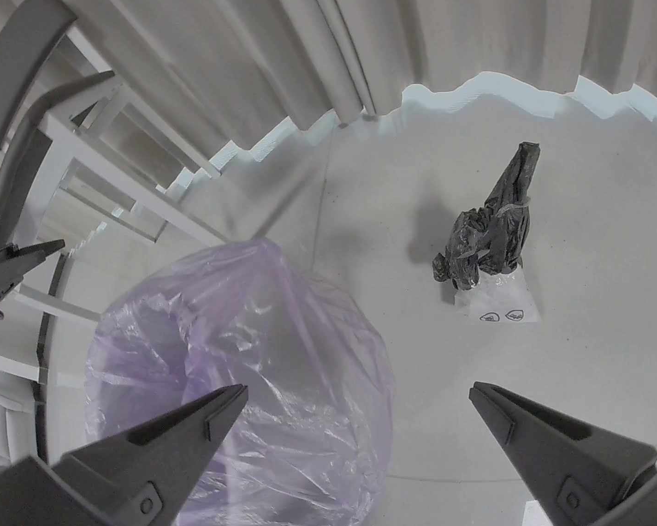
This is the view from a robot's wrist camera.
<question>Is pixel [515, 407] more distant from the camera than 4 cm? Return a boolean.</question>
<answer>true</answer>
